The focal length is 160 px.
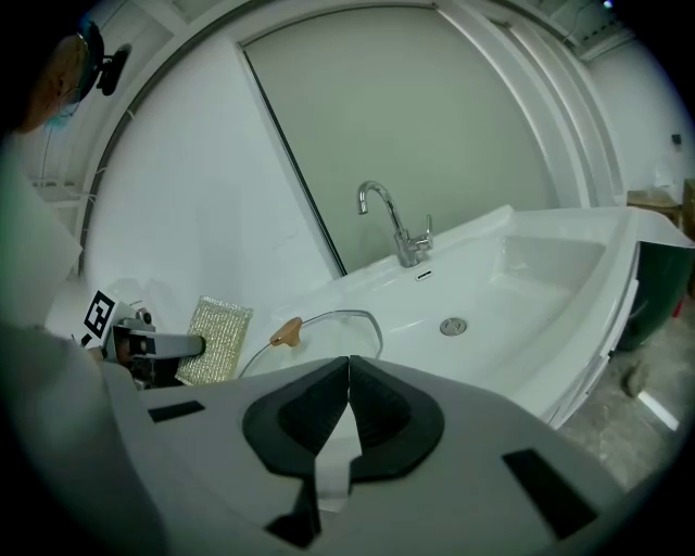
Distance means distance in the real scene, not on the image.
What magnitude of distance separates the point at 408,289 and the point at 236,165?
728 millimetres

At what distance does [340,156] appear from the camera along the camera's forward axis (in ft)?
1.929

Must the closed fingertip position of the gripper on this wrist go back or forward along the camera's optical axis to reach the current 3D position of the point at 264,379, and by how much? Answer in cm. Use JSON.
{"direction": "back", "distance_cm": 3.7}

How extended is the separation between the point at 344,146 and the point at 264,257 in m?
0.557

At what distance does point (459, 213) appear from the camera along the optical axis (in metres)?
0.634

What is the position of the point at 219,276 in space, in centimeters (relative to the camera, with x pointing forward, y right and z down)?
(55.3, -51.8, -0.4)

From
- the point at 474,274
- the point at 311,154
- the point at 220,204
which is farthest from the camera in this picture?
the point at 311,154

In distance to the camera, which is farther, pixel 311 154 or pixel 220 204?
pixel 311 154

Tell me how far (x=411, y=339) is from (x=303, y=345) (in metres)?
0.264

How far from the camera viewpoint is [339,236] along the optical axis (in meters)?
0.660

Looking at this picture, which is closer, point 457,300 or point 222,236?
point 457,300

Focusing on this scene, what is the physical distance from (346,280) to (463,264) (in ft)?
1.174

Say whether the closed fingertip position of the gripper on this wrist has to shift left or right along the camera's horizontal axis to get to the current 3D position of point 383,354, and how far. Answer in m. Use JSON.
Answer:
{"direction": "right", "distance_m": 0.090}

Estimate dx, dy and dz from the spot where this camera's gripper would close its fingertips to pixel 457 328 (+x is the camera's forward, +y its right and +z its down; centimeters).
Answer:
(24.5, 27.2, 7.3)

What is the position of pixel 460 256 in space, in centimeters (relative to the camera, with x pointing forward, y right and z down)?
(42.1, 32.2, -6.0)

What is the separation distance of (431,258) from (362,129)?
61.6 cm

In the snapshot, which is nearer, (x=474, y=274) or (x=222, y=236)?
(x=474, y=274)

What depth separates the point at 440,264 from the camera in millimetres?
428

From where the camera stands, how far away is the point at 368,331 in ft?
1.426

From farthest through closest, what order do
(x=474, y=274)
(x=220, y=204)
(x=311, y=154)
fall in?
(x=311, y=154) → (x=220, y=204) → (x=474, y=274)

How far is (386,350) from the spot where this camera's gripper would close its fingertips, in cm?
32.1

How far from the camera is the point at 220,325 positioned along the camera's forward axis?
185 mm

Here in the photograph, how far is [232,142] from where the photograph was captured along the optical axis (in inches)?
17.17

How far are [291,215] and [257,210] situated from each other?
129mm

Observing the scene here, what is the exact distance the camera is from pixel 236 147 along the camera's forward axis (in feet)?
1.449

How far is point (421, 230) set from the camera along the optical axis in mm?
653

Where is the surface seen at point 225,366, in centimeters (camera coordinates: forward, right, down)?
(16.2, -15.8, 11.3)
